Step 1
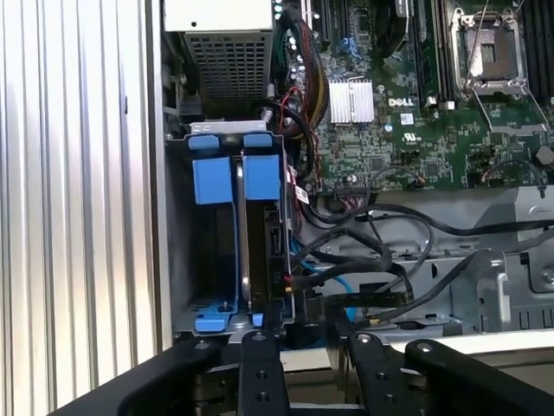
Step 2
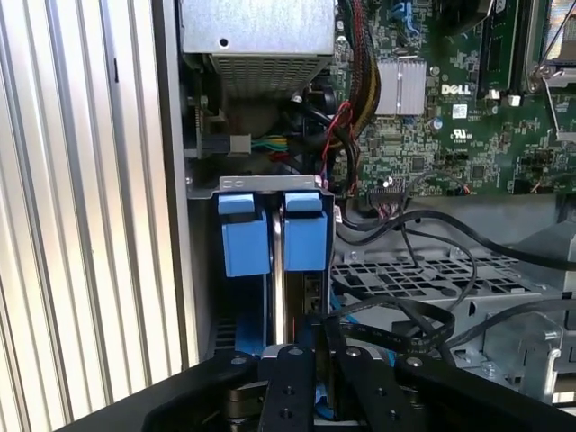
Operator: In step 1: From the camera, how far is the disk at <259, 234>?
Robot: 202 millimeters.
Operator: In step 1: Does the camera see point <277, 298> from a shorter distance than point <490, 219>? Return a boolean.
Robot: True
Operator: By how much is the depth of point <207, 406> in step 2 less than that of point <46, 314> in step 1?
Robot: 249 millimeters.
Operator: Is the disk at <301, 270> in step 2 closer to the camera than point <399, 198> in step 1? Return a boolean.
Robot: True
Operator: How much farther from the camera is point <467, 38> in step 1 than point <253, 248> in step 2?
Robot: 188 millimeters.
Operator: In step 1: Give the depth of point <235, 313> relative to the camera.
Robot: 215 millimeters.
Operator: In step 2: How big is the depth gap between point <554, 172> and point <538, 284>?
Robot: 54 millimeters.
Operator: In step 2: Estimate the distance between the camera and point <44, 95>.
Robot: 288 millimeters.
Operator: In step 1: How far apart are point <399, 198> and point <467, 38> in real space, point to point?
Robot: 186 millimeters.
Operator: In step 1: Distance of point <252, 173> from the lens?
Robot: 200 millimeters.
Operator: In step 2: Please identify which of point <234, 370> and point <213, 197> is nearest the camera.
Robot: Point <234, 370>.
